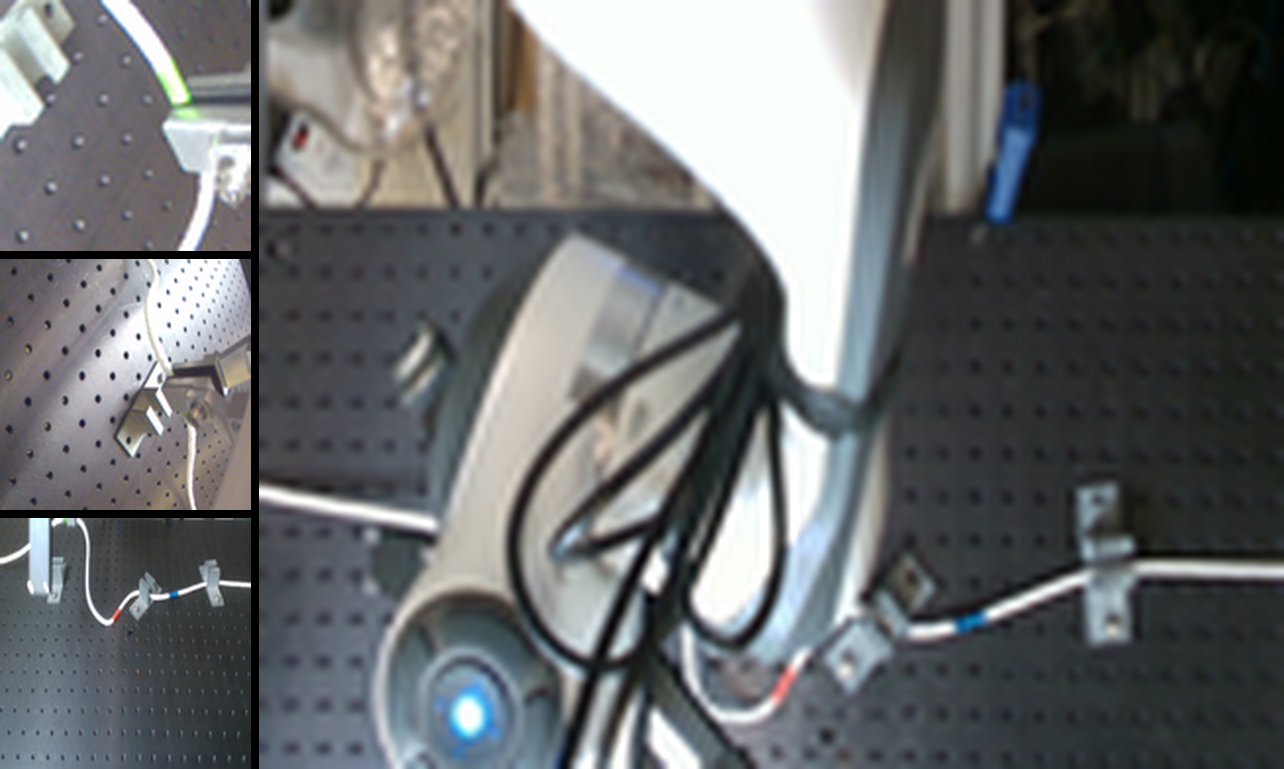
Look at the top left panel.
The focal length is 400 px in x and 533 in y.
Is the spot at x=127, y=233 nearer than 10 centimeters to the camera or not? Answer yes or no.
No.

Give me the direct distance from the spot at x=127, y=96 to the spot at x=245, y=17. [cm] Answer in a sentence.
The distance of the spot at x=127, y=96 from the spot at x=245, y=17 is about 14.0 centimeters.

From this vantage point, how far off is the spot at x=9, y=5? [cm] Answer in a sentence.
The distance between the lens and the spot at x=9, y=5 is 18.2 centimeters.

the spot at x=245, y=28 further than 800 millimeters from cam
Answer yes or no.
No.

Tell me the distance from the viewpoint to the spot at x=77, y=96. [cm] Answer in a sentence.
The z-distance from the camera to the spot at x=77, y=96 is 20.9 centimeters.

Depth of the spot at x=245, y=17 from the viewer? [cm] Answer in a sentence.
From the lens, the spot at x=245, y=17 is about 31.5 centimeters away.

